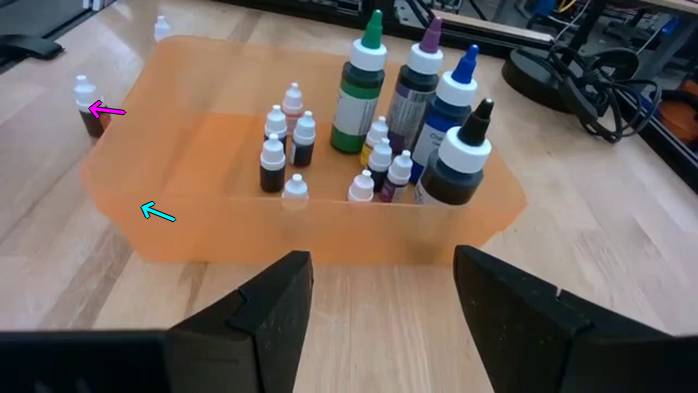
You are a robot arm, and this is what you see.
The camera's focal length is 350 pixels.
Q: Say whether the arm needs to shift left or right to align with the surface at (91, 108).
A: Left
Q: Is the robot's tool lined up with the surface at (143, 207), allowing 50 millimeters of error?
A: No
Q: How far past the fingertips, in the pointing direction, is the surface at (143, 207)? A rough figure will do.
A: Roughly 68 millimeters
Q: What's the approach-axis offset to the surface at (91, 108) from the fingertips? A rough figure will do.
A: Roughly 177 millimeters
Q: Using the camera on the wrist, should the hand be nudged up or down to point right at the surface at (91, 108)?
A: Up
